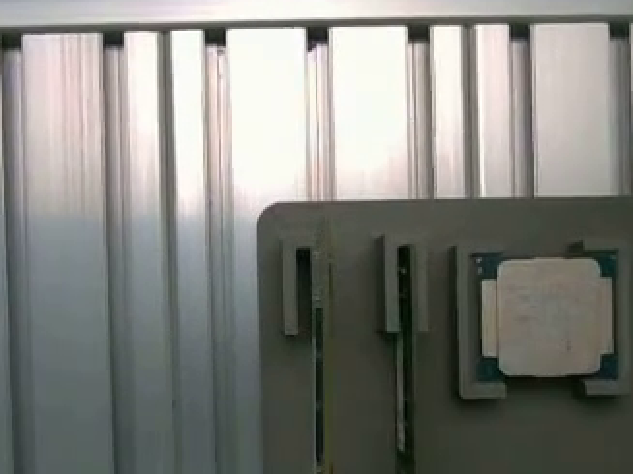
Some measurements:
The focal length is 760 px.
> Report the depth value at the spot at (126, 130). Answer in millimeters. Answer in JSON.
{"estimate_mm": 301}
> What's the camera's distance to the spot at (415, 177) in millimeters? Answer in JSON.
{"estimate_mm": 303}
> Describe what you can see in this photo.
A dark grey holder with rounded corners lies on a ribbed, shiny metal surface. It holds a square computer processor on the right and has two narrow upright slots with thin strips in them on the left.
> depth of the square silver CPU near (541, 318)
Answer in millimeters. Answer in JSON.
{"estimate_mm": 278}
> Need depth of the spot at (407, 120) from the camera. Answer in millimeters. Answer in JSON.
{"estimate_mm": 306}
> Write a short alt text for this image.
A computer processor in a grey holder on a grooved metal surface.
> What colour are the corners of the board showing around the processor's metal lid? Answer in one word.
Blue
